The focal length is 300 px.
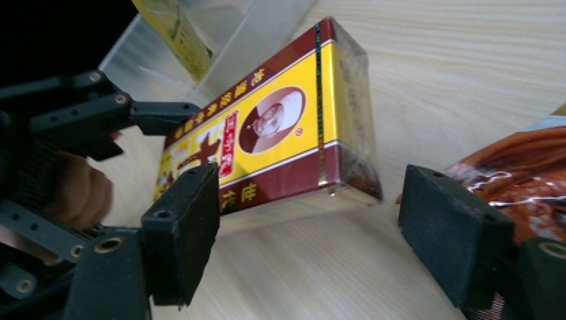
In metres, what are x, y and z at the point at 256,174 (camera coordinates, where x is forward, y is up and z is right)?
(0.100, -0.005, -0.009)

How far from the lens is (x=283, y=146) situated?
0.309 feet

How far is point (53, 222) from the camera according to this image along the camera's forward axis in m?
0.131

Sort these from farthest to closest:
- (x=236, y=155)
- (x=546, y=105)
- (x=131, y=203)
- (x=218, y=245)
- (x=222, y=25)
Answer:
(x=131, y=203) > (x=222, y=25) > (x=218, y=245) > (x=546, y=105) > (x=236, y=155)

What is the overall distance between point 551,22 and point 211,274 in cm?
24.9

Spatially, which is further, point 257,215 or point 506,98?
point 506,98

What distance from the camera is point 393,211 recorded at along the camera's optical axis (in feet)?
0.506

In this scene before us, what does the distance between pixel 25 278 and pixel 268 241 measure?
4.79 inches

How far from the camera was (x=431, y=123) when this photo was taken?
6.49 inches

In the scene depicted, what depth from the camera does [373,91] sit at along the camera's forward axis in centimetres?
20.0

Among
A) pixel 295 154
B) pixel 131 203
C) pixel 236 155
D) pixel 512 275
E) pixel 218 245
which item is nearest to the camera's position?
pixel 512 275

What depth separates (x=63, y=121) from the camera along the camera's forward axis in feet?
0.485

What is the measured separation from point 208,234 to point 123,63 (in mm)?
317

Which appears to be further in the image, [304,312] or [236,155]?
[304,312]

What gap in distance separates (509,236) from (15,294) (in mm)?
172

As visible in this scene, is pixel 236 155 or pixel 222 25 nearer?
pixel 236 155

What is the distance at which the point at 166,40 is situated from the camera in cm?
22.7

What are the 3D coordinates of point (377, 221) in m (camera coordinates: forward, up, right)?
(0.157, -0.033, 0.050)

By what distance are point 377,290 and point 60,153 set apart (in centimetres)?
19.3

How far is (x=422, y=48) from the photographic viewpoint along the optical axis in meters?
0.193

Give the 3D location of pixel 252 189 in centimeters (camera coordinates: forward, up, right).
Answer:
(10.0, -1.0, -1.0)

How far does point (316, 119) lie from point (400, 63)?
0.460 feet

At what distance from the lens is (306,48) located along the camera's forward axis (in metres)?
0.101
